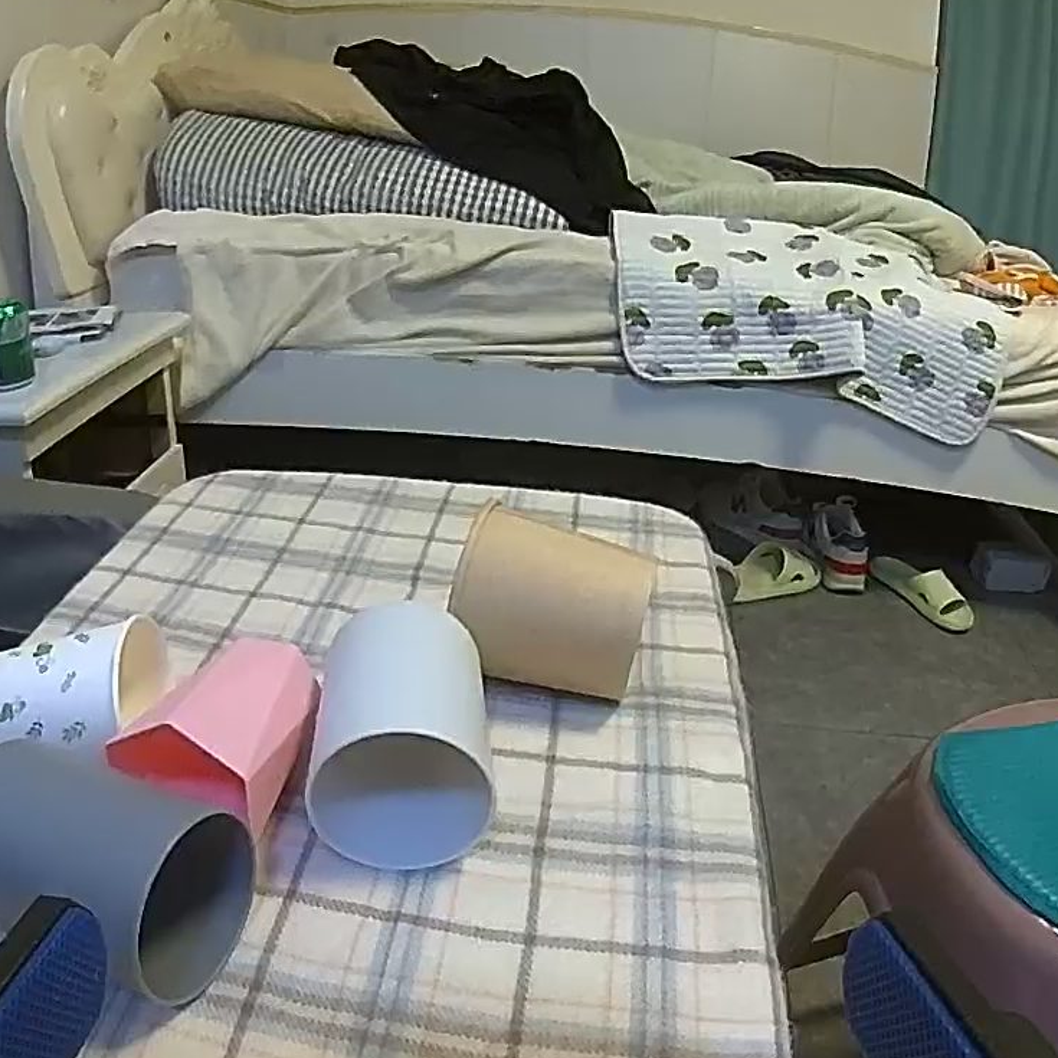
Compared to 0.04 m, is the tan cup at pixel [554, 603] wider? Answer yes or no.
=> yes
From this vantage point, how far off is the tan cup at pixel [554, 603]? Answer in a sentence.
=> The distance between the lens and the tan cup at pixel [554, 603] is 0.400 m.
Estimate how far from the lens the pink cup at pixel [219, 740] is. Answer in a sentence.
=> Along the camera's viewing axis, the pink cup at pixel [219, 740] is 0.314 m out.
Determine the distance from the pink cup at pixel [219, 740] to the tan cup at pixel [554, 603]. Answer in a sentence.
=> The real-world distance between the pink cup at pixel [219, 740] and the tan cup at pixel [554, 603] is approximately 0.164 m.
